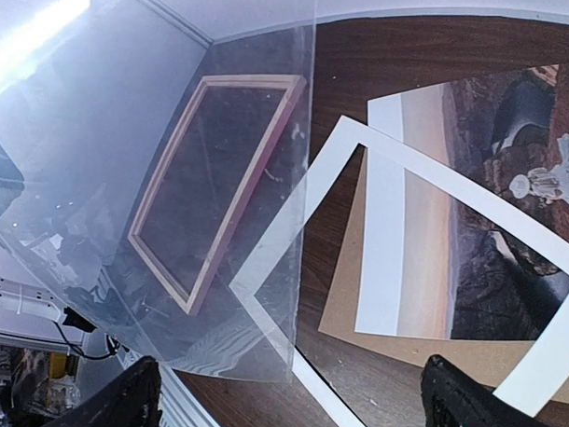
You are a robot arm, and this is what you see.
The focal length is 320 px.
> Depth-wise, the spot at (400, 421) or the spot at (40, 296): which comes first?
The spot at (400, 421).
